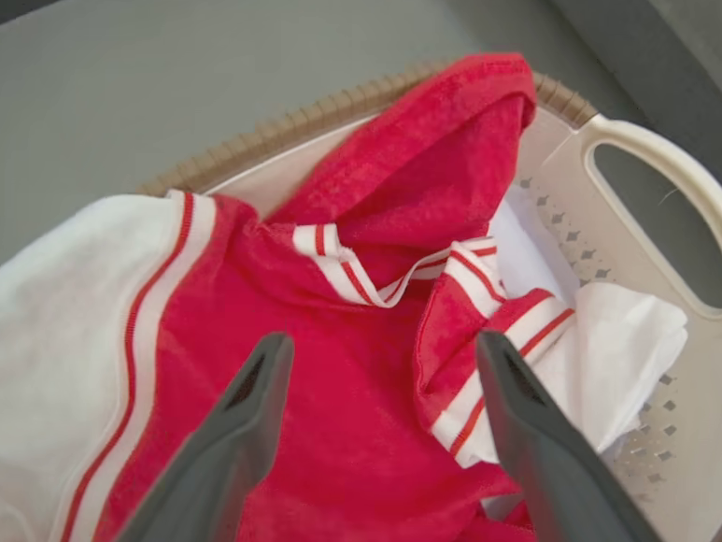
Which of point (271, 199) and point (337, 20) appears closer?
point (271, 199)

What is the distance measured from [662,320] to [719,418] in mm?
52

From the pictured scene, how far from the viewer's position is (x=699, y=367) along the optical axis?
0.20 meters

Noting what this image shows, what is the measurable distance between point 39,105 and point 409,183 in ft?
0.96

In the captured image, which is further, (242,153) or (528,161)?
(528,161)

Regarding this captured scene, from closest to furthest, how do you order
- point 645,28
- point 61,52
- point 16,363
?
point 16,363 → point 645,28 → point 61,52

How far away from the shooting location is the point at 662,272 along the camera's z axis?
209 mm

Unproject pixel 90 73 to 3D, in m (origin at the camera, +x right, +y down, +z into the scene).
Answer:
(-0.201, -0.147, 0.352)

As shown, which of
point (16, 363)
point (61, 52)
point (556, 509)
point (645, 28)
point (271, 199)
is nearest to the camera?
point (556, 509)

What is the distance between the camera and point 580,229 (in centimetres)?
23.7

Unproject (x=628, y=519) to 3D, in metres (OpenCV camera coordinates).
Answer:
(0.036, 0.033, 0.057)

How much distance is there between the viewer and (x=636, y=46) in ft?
1.05

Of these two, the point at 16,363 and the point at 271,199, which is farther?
the point at 271,199

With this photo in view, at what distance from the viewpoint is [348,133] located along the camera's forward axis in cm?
22.6

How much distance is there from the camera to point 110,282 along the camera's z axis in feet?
0.60

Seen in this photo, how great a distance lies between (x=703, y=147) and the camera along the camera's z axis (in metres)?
0.31

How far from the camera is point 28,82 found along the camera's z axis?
1.118ft

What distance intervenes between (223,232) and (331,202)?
0.05 meters

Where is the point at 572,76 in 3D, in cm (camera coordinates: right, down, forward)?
(18.7, -17.3, 41.0)

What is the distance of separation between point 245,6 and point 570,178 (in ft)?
1.04

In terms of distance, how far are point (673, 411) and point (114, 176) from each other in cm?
37.0

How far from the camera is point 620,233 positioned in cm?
22.0

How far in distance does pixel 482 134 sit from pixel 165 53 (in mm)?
289
